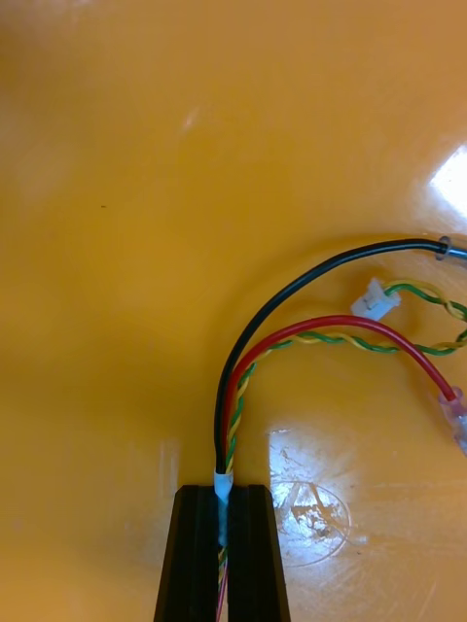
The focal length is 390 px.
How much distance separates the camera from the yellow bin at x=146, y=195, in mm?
72 mm.

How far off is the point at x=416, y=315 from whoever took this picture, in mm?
79 mm.

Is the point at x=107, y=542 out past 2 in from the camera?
Yes.

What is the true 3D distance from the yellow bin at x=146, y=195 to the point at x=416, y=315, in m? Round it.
0.06 m.

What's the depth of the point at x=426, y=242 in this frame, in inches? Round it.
3 in.

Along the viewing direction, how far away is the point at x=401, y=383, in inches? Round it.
3 in.

